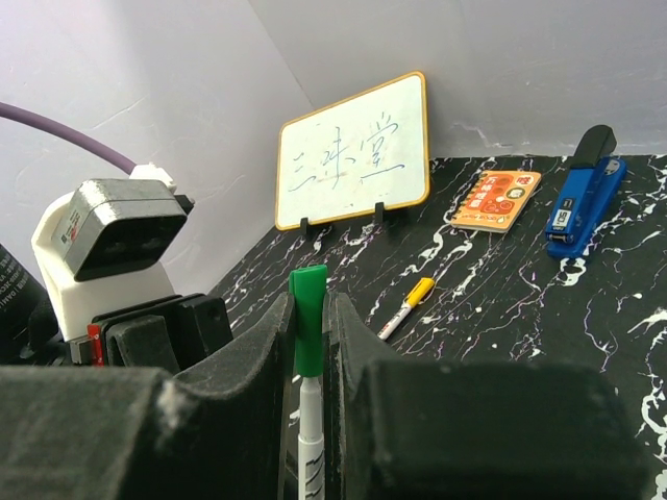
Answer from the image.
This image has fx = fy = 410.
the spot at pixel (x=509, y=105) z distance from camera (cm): 55.6
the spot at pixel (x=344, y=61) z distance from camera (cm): 71.4
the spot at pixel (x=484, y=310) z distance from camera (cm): 41.9
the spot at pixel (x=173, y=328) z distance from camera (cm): 20.0
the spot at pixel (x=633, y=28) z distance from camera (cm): 40.1
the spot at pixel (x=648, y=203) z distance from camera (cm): 40.7
